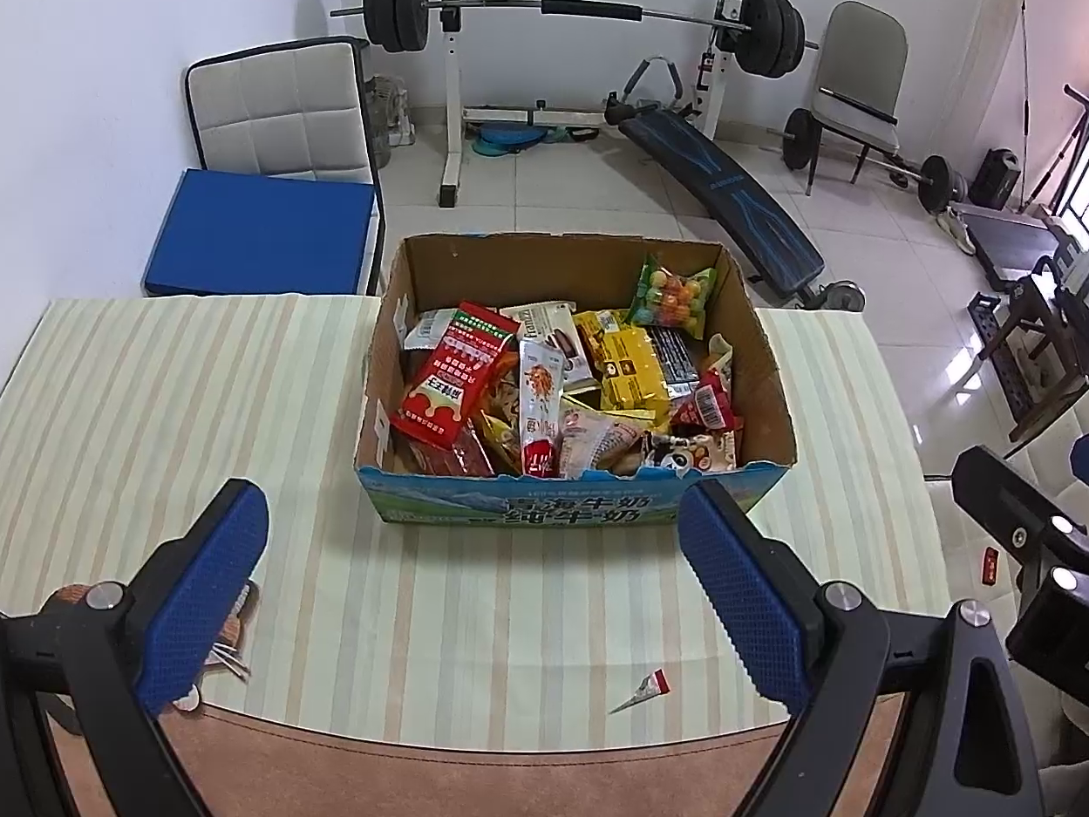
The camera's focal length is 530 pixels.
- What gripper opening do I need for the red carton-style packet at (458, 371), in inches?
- 2.3in
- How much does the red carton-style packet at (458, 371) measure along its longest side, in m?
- 0.138m
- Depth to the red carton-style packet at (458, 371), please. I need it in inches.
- 18.8in
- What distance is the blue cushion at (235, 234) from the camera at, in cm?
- 97.2cm
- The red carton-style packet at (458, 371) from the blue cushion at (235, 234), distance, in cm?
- 70.7cm
